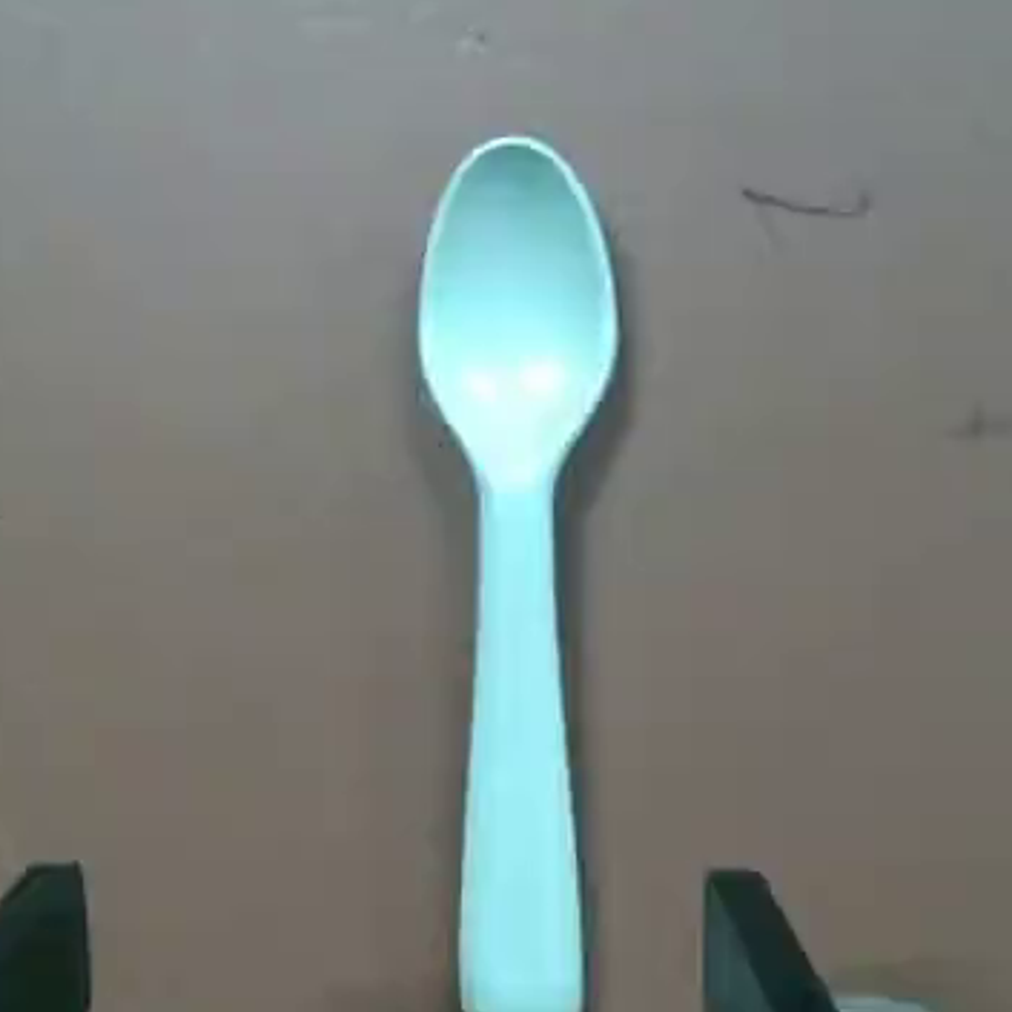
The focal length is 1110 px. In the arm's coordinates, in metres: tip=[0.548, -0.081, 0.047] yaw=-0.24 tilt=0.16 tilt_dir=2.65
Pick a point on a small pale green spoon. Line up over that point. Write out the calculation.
Small pale green spoon: at (517, 583)
Where the gripper would land: (453, 789)
Offset right in the picture ≈ 0.012 m
Offset up in the picture ≈ 0.038 m
Picture right, in the arm's axes = (cos(yaw), sin(yaw)) = (cos(-0.24), sin(-0.24)) = (0.971, -0.238)
Picture up, in the arm's axes = (-sin(yaw), cos(yaw)) = (0.238, 0.971)
Move = offset right × picture right + offset up × picture up = 0.012 × (0.971, -0.238) + 0.038 × (0.238, 0.971) = (0.021, 0.034) m
New position = tip + move = (0.548, -0.081) + (0.021, 0.034) = (0.569, -0.047) m
Length of the move = √(0.021² + 0.034²) = 0.040 m
Lined up before moving (within 0.02 m)? 0.040 ≥ 0.02, so no
